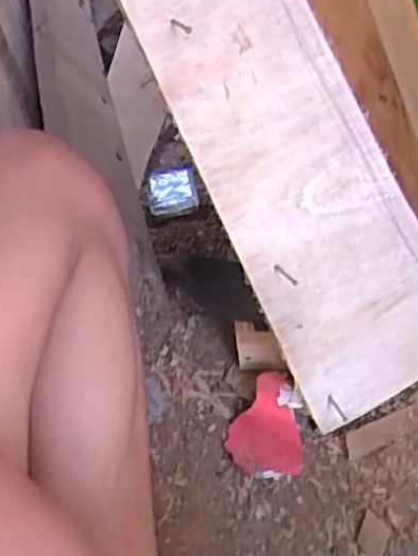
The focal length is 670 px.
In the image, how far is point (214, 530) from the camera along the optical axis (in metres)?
0.598

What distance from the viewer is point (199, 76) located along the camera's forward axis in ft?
1.439

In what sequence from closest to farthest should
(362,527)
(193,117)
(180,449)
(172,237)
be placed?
(193,117)
(362,527)
(180,449)
(172,237)

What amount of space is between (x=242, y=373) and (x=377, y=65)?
32.5 centimetres

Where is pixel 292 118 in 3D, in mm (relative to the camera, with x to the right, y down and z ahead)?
(60, -114, 470)

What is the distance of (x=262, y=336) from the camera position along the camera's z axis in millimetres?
669

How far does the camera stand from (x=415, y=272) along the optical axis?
567 mm

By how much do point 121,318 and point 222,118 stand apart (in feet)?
0.496

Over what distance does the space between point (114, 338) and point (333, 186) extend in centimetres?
20.5

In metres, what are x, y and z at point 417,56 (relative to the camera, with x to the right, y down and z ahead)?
(0.203, -0.215, 0.629)

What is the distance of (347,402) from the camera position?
2.039 ft

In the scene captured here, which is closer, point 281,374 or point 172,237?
point 281,374

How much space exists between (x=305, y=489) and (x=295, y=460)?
25 mm

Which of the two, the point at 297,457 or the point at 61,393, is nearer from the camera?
the point at 61,393

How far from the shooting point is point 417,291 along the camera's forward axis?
1.928ft

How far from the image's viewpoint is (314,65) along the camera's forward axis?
45.8 cm

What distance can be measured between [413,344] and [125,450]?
30.8cm

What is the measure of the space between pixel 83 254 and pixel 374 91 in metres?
0.349

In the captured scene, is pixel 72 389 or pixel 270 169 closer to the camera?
pixel 72 389

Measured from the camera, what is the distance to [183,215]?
2.892 feet

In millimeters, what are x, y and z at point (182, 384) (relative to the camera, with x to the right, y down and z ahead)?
(-26, 107, 683)

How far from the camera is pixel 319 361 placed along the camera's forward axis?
591 mm

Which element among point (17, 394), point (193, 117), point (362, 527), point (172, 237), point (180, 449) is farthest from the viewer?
point (172, 237)
